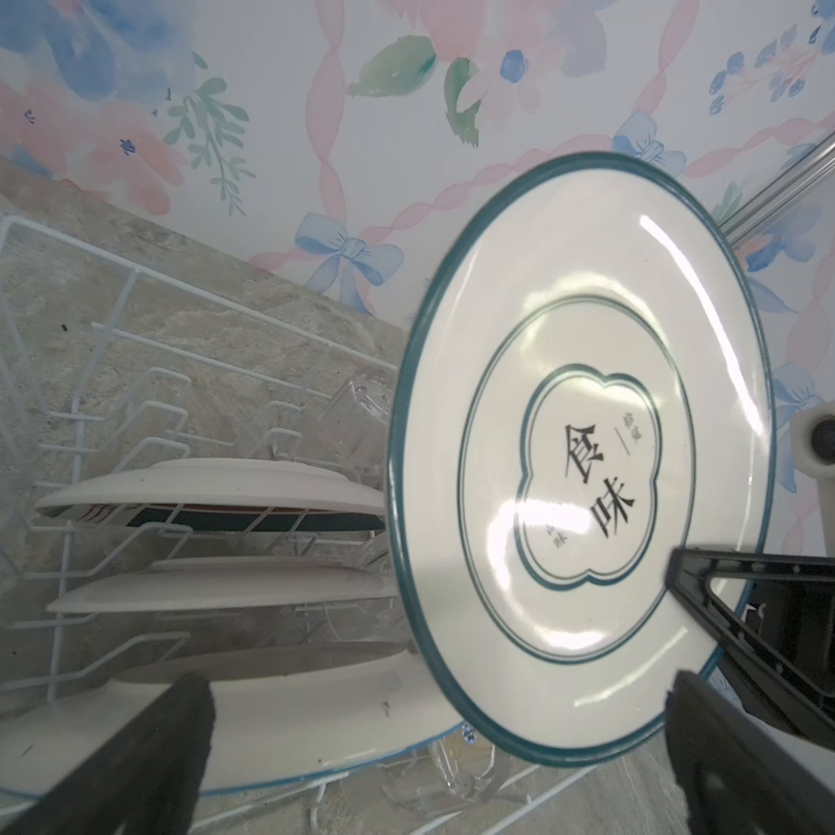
**Answer with one object name: which is farther from the gripper's fingertips, the plain-backed plate @ (319, 708) or the dish rack @ (96, 384)?**
the dish rack

**Which way along the image's horizontal axis does the dish rack @ (96, 384) need to go to meet the white teal-rimmed plate @ (583, 427)? Reply with left or right.**
right

**Seen from the camera, does the white teal-rimmed plate @ (583, 427) appear closer or farther than the dish rack @ (96, 384)?**
closer

**With respect to the picture, does the white teal-rimmed plate @ (583, 427) head down or up to reach the plain-backed plate @ (319, 708)?**
down

